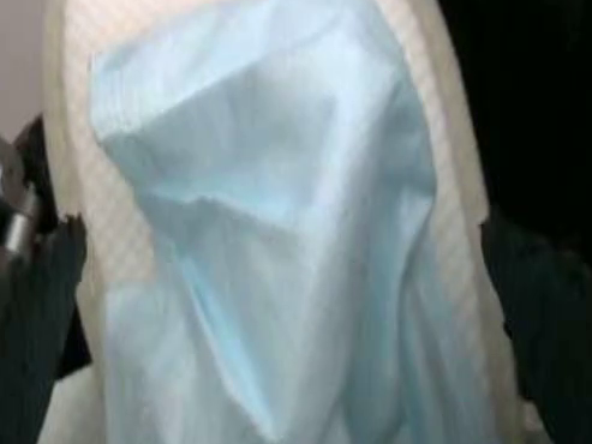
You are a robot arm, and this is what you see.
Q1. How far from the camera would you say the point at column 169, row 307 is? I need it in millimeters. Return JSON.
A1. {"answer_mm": 136}

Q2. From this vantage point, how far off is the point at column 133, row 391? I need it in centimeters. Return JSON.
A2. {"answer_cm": 13.3}

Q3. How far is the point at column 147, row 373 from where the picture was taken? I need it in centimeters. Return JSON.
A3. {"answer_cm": 13.2}

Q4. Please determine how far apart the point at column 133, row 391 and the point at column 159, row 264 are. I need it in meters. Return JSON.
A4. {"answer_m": 0.023}

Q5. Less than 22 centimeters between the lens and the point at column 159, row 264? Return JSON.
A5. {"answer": true}

